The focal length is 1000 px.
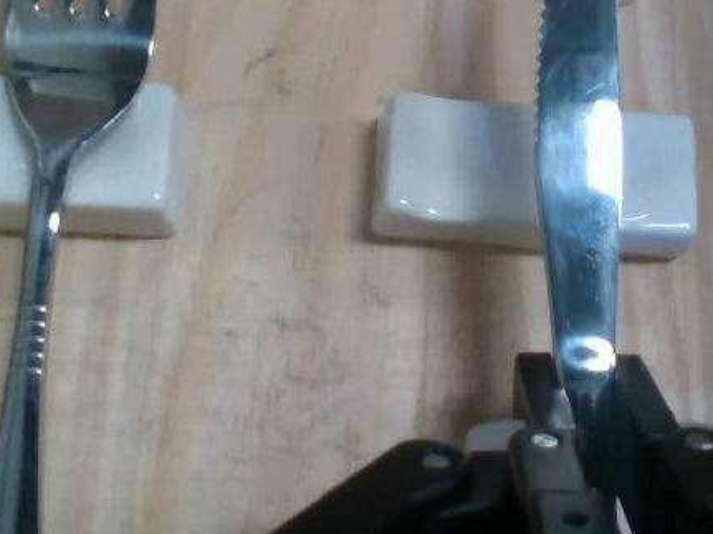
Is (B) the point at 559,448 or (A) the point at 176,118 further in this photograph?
(A) the point at 176,118

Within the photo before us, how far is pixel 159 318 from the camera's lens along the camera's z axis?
0.231m

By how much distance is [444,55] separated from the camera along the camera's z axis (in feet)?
0.844

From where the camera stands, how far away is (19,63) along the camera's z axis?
0.224 m

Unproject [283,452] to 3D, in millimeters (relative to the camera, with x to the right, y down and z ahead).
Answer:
(-16, 41, 223)

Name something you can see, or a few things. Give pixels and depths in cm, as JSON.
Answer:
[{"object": "knife", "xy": [578, 167], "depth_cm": 17.5}, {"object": "fork", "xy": [52, 184], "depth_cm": 22.1}]

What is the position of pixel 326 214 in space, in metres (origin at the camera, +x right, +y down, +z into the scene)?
(-0.007, -0.013, 0.242)

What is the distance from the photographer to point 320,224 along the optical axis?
24.1 centimetres

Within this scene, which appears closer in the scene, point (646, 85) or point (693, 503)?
point (693, 503)

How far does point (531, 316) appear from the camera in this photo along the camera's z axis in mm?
236

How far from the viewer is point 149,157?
226 millimetres

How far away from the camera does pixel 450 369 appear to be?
0.231 metres

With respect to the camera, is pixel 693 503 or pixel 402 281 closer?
pixel 693 503

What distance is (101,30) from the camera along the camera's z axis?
0.737ft

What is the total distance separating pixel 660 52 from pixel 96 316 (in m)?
0.157

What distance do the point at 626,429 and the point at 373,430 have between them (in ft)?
0.265

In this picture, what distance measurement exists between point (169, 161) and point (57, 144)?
24 millimetres

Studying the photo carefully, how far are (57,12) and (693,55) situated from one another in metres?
0.158
